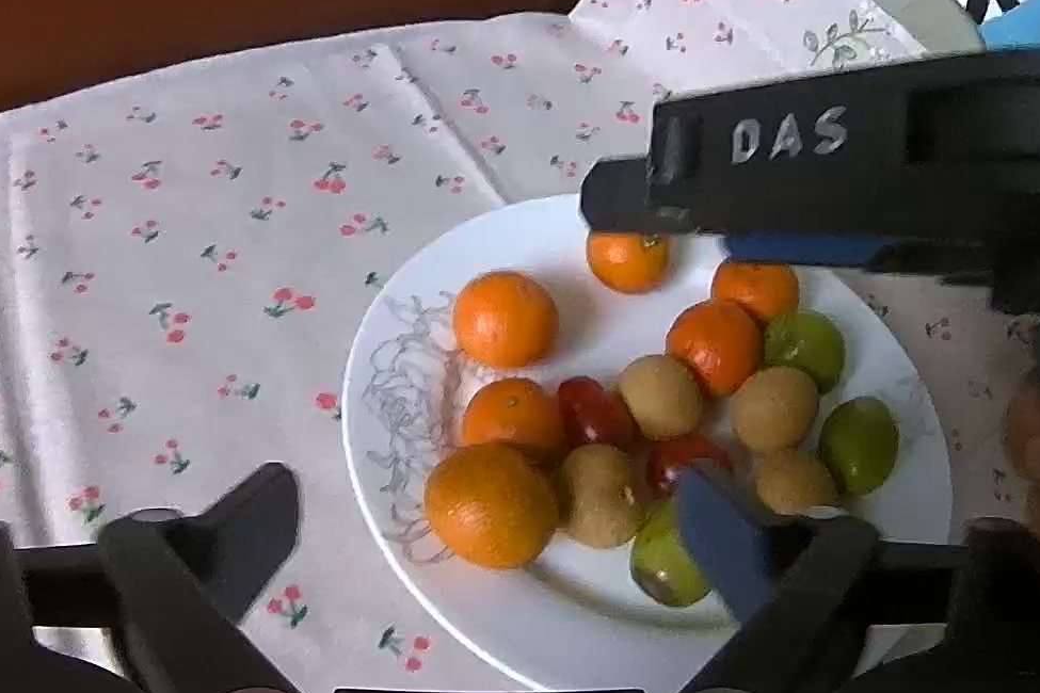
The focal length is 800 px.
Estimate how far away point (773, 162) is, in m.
0.115
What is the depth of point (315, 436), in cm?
24.2
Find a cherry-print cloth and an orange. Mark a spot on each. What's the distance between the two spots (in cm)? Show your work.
Cherry-print cloth: pixel (54, 319), depth: about 25.4 cm
Orange: pixel (488, 497), depth: about 19.3 cm
Gap in the image plane: about 16.0 cm
Depth gap = 25.4 - 19.3 = 6.1 cm
Total distance = sqrt(gap in the image plane^2 + depth gap^2) = sqrt(16.0^2 + 6.1^2) = 17.1 cm
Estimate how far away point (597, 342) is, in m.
0.278
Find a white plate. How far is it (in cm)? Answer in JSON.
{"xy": [571, 622], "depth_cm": 20.0}
